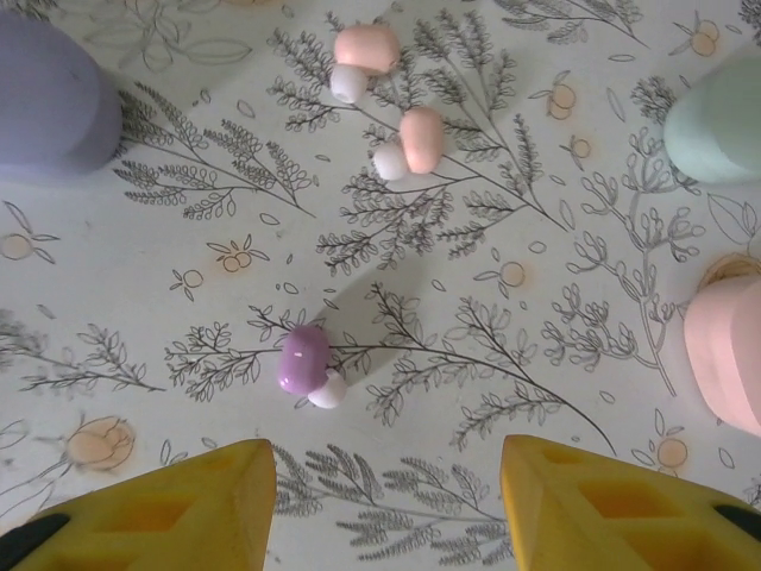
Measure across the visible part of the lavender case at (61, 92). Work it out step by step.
Physical size ≈ 3.7 cm
Edge pixels: (61, 31), (61, 174)
Size in the image = 174 - 31 = 143 px
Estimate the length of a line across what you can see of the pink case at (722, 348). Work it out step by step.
Physical size ≈ 5.2 cm
Edge pixels: (722, 281), (722, 420)
Size in the image = 420 - 281 = 139 px
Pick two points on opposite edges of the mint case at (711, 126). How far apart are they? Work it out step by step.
Physical size ≈ 3.8 cm
Edge pixels: (711, 73), (711, 183)
Size in the image = 183 - 73 = 110 px
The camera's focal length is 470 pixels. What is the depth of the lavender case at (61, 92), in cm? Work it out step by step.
Depth = focal length * physical size / size in the image = 470 * 3.7 / 143 = 12.2 cm
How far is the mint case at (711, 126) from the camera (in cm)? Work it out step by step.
Depth = focal length * physical size / size in the image = 470 * 3.8 / 110 = 16.2 cm
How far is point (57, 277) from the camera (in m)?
0.141
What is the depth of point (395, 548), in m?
0.157
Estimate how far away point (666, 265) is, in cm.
17.8
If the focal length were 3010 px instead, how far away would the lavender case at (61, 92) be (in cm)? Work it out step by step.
Depth = focal length * physical size / size in the image = 3010 * 3.7 / 143 = 77.9 cm
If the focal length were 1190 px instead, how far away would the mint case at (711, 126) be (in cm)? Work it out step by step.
Depth = focal length * physical size / size in the image = 1190 * 3.8 / 110 = 41.1 cm
